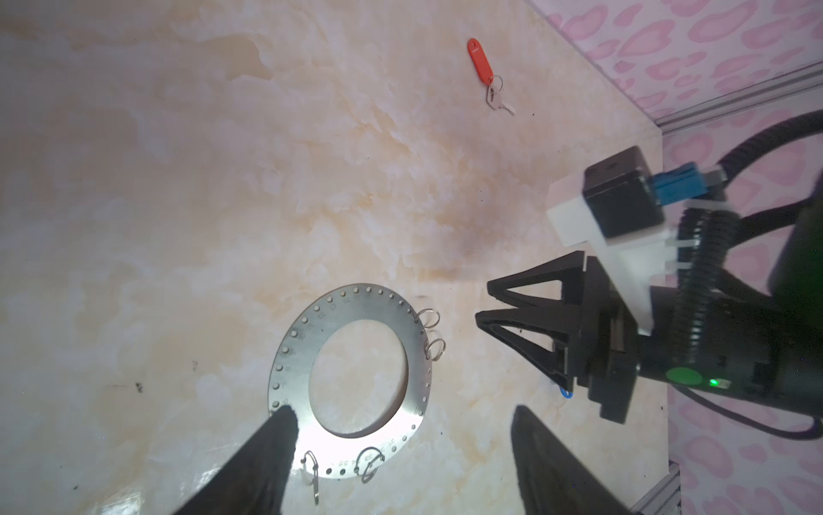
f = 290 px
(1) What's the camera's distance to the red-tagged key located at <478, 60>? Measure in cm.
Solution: About 32.5 centimeters
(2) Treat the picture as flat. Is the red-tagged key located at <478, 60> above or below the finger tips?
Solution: Above
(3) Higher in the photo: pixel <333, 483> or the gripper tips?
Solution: The gripper tips
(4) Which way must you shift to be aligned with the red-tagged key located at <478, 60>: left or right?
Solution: Right
